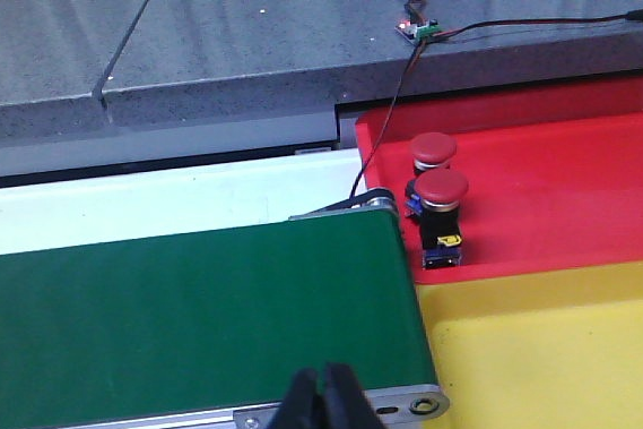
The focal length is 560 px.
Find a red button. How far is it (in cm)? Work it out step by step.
Pixel: (441, 186)
Edges: (415, 186), (468, 186)
Apparent size = 468 - 415 = 53 px
Real size ≈ 3.7 cm
Depth = focal length · real size / apparent size = 560 · 3.7 / 53 = 39.1 cm
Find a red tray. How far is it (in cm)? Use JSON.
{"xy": [572, 166], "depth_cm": 52.5}
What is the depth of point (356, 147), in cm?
60.4
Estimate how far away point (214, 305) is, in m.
0.351
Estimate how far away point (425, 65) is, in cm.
52.4
